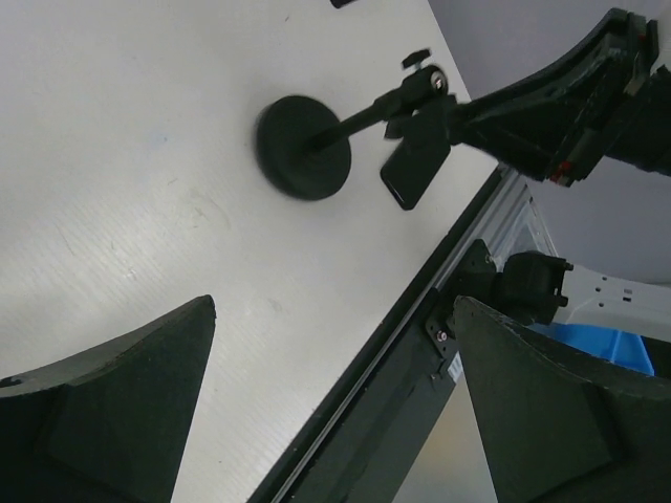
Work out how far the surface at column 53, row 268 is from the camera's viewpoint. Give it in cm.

29.3 cm.

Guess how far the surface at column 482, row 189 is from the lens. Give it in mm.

682 mm.

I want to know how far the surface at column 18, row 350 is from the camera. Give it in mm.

277 mm.

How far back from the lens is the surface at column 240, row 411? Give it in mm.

378 mm.

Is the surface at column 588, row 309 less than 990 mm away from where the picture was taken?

Yep.

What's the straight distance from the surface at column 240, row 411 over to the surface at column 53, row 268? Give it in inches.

7.7 in.

